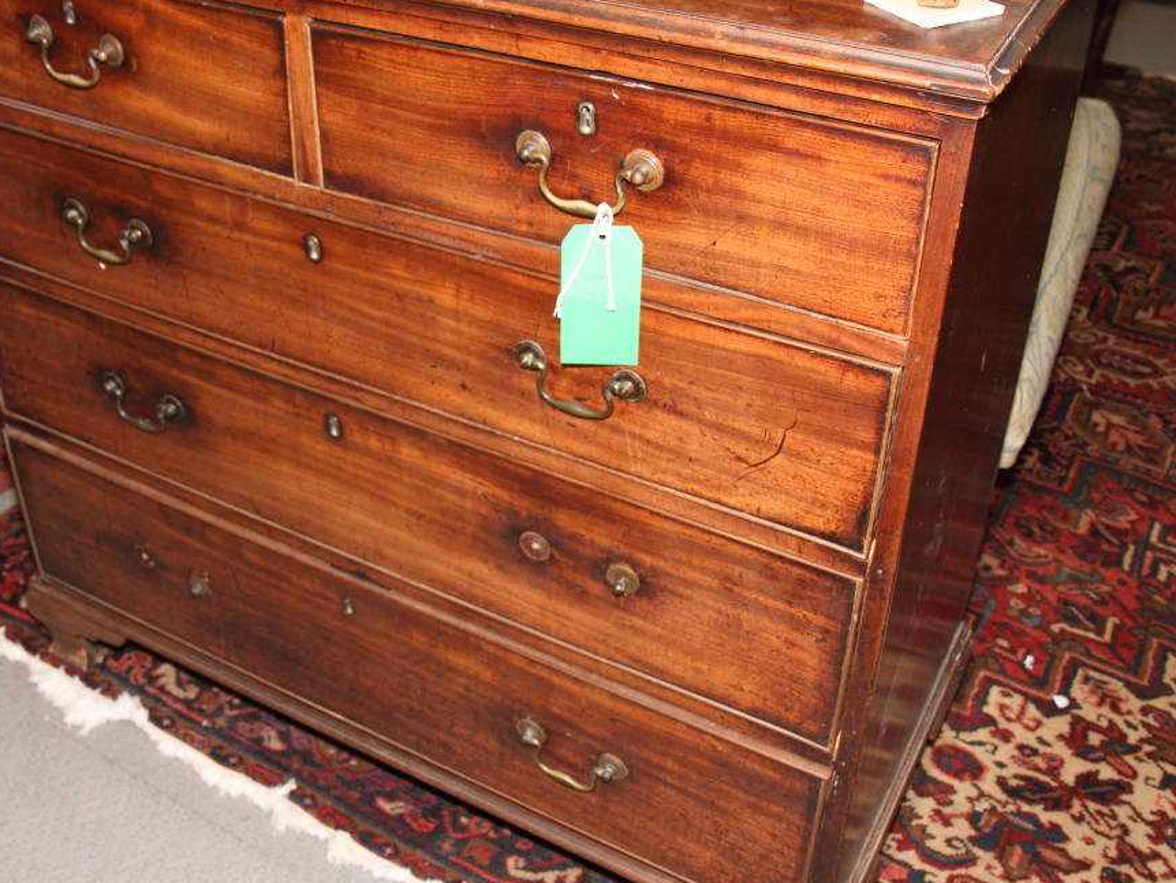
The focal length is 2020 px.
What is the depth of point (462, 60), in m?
1.593
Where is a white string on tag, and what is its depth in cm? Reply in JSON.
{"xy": [588, 246], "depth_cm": 158.2}
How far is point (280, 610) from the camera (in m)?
2.078
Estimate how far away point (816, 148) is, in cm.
146.7
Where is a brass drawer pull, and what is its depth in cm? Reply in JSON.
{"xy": [627, 174], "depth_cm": 153.7}
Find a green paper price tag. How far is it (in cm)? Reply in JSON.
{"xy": [600, 293], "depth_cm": 159.5}
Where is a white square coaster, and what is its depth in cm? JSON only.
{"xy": [932, 15], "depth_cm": 145.1}
